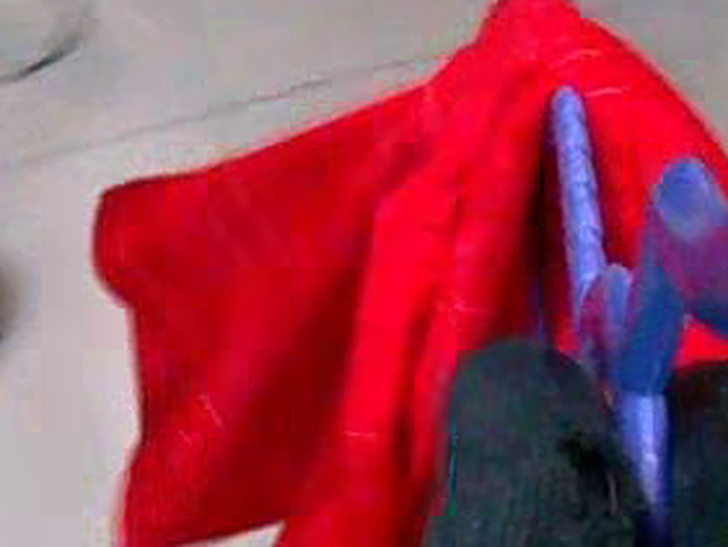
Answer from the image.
From the camera's point of view, which is nearer: point column 462, row 519 or point column 177, row 221?
Point column 462, row 519.
Guess how far point column 545, row 506 is from the lens. Report lengths in meters.
0.065 meters.
Along the viewing direction, how far away is point column 553, row 457 (meters)?
0.068 meters.
